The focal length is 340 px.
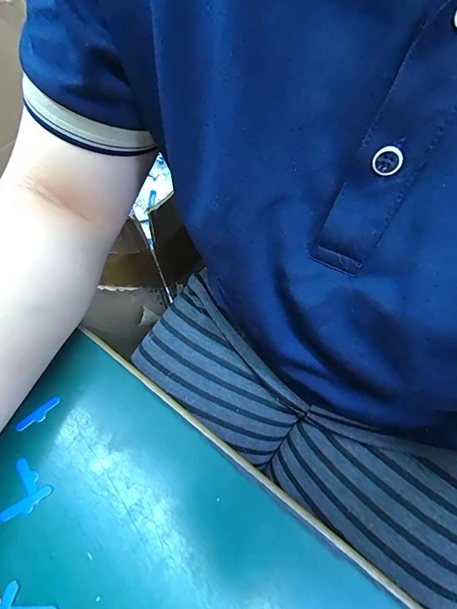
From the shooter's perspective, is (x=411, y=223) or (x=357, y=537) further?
(x=357, y=537)

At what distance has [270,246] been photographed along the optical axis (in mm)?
181

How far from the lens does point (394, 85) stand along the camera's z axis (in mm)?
125

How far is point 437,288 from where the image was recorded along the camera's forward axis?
14.7 cm

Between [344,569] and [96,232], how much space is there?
0.805 ft

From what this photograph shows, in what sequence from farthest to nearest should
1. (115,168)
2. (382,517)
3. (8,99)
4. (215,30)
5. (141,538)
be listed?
1. (8,99)
2. (382,517)
3. (115,168)
4. (141,538)
5. (215,30)

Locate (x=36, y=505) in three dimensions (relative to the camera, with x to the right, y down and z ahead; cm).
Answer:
(-10.0, 10.4, 17.7)

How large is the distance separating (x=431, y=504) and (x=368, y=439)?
2.63 inches

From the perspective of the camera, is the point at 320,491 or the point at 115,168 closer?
the point at 115,168

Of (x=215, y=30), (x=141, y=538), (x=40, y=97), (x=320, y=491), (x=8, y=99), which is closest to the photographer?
(x=215, y=30)

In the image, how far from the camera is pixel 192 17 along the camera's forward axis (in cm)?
14.4

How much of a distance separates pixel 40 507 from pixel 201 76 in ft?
0.741

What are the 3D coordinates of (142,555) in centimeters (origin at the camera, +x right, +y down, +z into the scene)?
(-4.1, 12.1, 16.4)

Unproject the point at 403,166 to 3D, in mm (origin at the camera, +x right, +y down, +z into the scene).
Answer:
(73, -58, 144)

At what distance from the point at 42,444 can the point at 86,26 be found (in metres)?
0.219

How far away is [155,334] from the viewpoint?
403 millimetres

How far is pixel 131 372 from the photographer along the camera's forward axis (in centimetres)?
21.9

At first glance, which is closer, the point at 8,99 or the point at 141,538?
the point at 141,538

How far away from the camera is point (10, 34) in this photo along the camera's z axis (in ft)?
2.815

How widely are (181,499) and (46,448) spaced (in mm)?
83

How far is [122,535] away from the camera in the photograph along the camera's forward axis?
0.554 ft

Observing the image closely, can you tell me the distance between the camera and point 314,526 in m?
0.170

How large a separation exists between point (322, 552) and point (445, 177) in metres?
0.177
